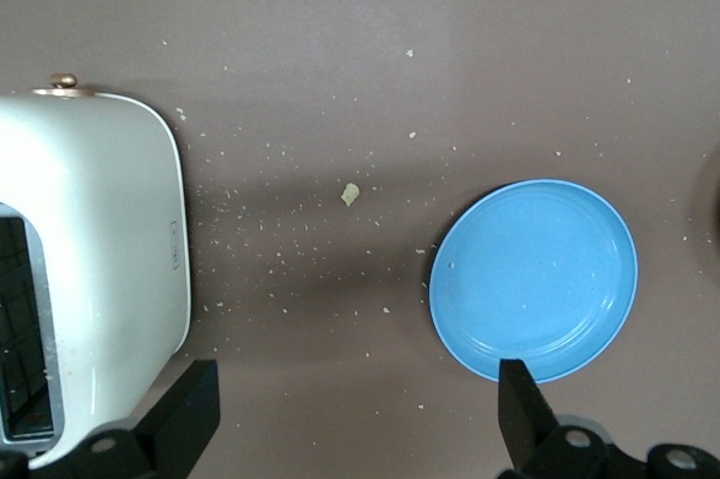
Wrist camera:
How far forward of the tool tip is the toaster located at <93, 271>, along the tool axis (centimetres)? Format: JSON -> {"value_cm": 9.3}
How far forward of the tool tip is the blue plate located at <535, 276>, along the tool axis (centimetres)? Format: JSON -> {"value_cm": 28.5}
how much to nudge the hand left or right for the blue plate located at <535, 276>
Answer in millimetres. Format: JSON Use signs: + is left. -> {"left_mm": -148}
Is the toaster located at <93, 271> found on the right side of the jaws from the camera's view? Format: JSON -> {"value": false}
